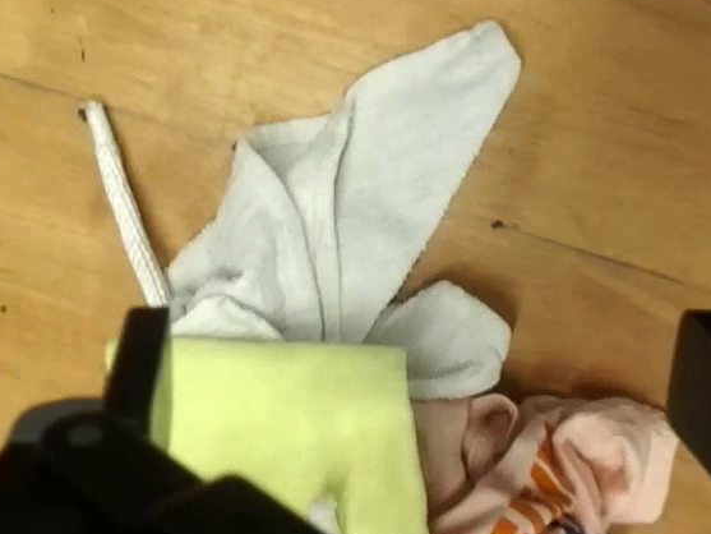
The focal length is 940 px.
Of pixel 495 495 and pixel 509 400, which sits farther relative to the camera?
pixel 509 400

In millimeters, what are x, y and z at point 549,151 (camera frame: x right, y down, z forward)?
(100, -61, 501)

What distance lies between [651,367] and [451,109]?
0.175 m

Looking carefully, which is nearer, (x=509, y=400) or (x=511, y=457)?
(x=511, y=457)

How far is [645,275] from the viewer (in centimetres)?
51.1

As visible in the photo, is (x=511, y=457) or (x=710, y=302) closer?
(x=511, y=457)

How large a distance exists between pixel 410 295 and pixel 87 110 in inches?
8.31

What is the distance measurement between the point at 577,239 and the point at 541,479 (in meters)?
0.128

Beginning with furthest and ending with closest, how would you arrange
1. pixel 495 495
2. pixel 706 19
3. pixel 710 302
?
pixel 710 302
pixel 706 19
pixel 495 495

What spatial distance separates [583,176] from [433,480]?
17.4 centimetres

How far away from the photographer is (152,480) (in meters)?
0.104

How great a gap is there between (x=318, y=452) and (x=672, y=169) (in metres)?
0.230

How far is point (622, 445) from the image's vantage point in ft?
1.619

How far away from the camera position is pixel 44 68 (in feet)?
1.704

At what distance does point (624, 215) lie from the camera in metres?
0.505

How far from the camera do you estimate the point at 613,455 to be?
50.2 centimetres

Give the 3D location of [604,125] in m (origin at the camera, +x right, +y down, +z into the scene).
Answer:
(0.126, -0.073, 0.495)

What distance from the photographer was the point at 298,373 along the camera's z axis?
1.524 feet

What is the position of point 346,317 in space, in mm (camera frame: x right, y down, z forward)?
(-6, 26, 501)

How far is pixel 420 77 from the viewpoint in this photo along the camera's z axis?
49.3 centimetres

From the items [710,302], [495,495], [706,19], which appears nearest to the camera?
[495,495]

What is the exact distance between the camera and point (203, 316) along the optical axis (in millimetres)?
470

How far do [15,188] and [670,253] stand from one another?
0.368 metres
